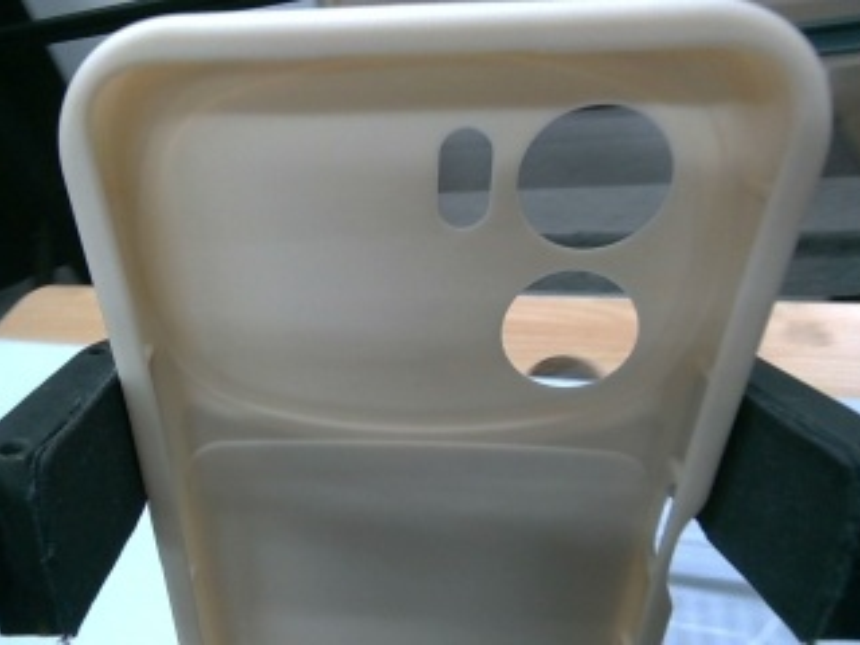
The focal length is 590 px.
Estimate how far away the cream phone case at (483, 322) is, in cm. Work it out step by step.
True span ~ 7.6 cm
Edge pixels: (106, 322), (764, 322)
Span in the image = 764 - 106 = 658 px
Distance from the camera = focal length * true span / span in the image = 590 * 7.6 / 658 = 6.8 cm
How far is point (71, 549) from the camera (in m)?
0.066
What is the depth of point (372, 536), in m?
0.085
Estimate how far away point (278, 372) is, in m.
0.076
